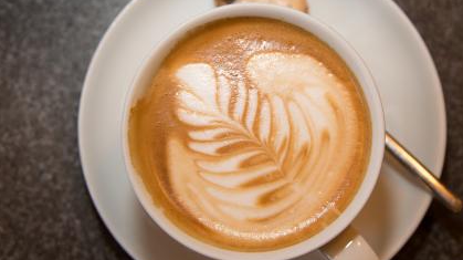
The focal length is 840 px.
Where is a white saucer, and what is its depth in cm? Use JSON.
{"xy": [337, 11], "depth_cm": 36.2}
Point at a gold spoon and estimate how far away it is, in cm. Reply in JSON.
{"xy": [396, 148], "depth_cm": 35.1}
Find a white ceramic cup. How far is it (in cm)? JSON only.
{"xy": [334, 234], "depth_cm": 31.3}
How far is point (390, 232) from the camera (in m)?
0.351
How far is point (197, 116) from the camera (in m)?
0.331
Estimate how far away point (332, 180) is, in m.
0.330
